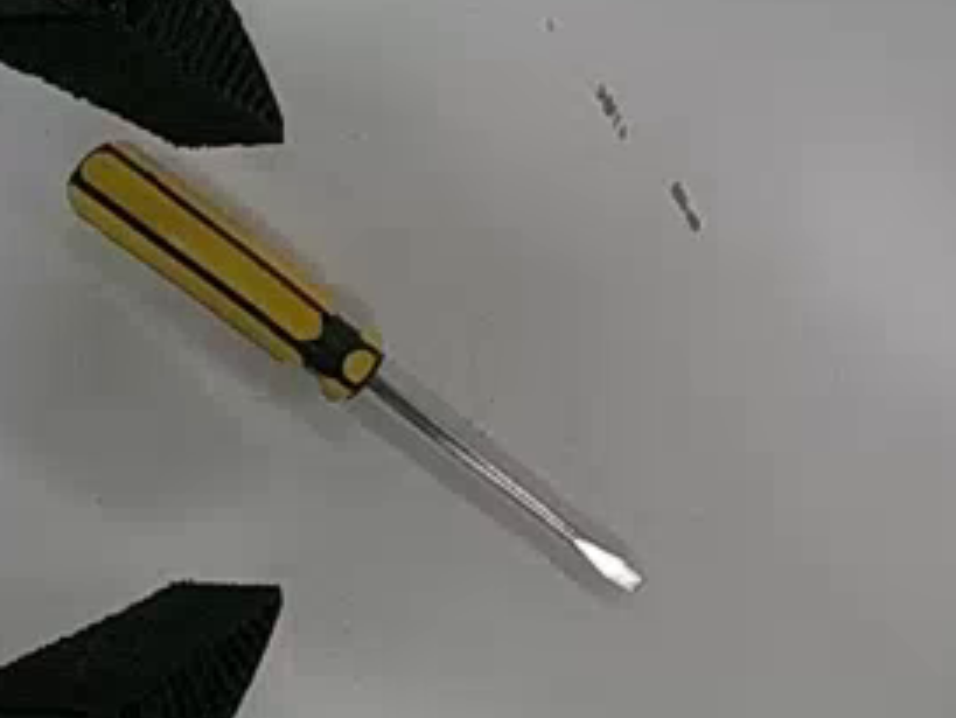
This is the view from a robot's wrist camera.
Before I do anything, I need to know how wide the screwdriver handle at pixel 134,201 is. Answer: About 1.9 centimetres.
